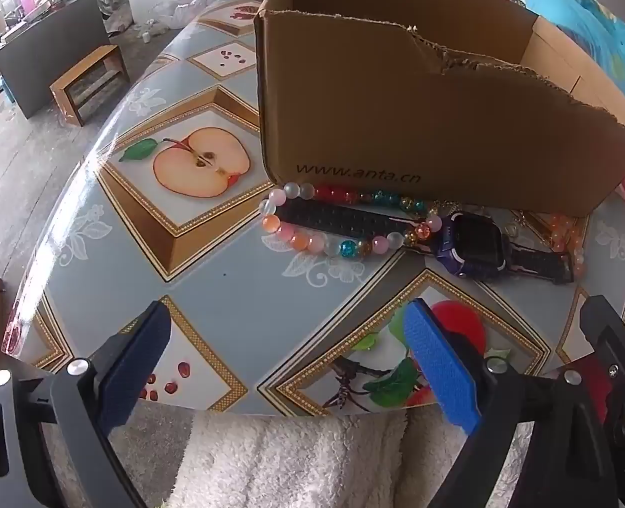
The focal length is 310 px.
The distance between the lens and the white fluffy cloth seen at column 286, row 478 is 0.132 m.
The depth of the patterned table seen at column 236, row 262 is 0.168 m.
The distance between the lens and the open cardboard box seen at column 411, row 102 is 0.125 m.
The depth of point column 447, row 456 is 0.136 m.
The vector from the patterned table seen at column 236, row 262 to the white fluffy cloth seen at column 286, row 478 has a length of 0.126 m.
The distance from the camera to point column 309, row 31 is 0.096 m.
